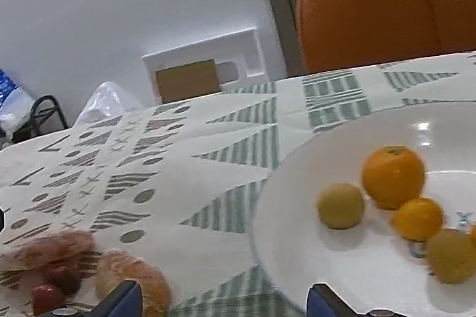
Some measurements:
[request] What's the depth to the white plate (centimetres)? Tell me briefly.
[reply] Maybe 26.4 cm.
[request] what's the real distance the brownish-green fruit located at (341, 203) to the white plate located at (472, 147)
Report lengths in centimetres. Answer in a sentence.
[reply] That's roughly 9.9 cm.
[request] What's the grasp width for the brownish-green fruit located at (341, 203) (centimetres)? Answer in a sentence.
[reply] It's about 2.7 cm across.
